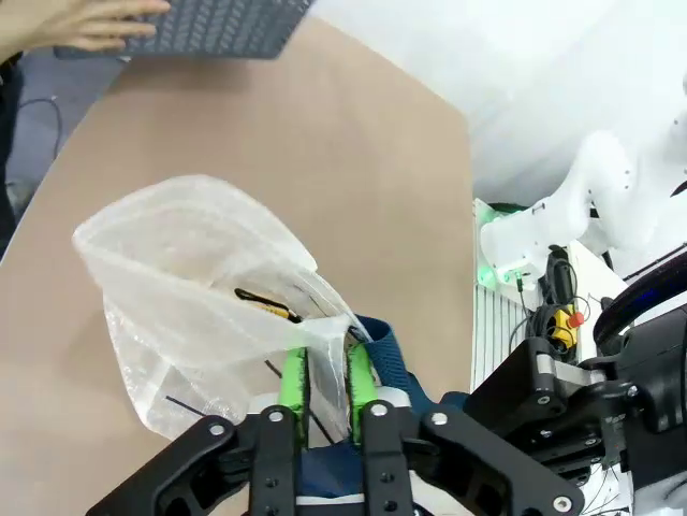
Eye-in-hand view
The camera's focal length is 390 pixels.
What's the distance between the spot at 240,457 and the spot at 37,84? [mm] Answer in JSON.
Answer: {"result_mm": 1722}
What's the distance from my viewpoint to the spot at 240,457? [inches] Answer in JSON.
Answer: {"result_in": 3.7}
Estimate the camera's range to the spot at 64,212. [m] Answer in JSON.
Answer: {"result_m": 0.311}
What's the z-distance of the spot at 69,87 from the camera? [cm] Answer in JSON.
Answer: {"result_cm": 115.7}
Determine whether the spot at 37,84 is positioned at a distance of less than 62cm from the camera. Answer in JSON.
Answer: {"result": false}
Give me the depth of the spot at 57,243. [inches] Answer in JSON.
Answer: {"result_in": 11.8}
